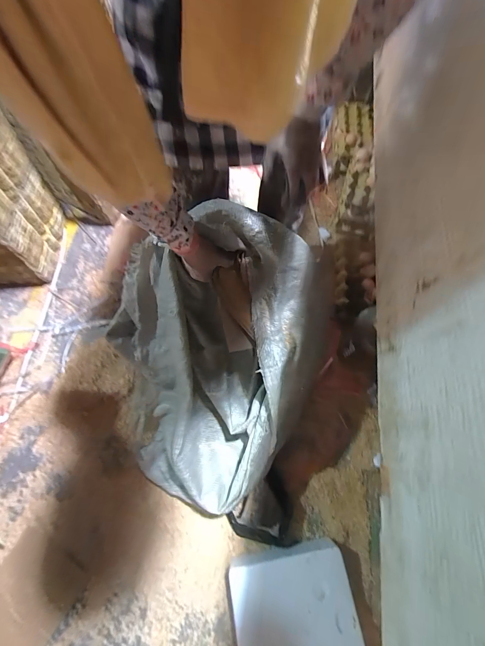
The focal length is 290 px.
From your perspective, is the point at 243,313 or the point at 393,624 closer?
the point at 393,624

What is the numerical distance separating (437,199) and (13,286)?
1.187 m

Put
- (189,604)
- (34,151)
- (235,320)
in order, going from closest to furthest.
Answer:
(235,320) → (189,604) → (34,151)

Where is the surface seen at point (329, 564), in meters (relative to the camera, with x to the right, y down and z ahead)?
(0.183, 0.508, 0.605)

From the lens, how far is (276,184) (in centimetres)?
57.2

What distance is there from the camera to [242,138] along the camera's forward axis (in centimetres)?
52.7

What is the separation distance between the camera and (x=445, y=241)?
21.2 cm

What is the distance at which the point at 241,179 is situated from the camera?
3.642 ft

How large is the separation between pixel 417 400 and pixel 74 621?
886 millimetres

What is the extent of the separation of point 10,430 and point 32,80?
89.3 cm

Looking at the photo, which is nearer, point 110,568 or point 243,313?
point 243,313

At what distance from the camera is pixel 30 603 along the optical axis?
639 millimetres

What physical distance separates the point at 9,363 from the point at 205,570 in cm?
76.1

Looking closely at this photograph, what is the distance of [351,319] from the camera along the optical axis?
33.64 inches

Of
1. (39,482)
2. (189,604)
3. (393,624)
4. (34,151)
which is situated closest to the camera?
(393,624)

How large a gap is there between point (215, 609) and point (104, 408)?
535mm

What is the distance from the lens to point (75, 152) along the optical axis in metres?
0.209

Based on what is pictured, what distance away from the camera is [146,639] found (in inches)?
24.49

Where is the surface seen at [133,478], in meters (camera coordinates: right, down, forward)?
(-0.275, 0.392, 0.725)

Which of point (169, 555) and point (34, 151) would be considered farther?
point (34, 151)

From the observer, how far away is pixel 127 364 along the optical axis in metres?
0.836

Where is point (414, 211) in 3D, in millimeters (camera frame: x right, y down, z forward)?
(162, -104, 270)

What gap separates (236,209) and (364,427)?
0.643 meters
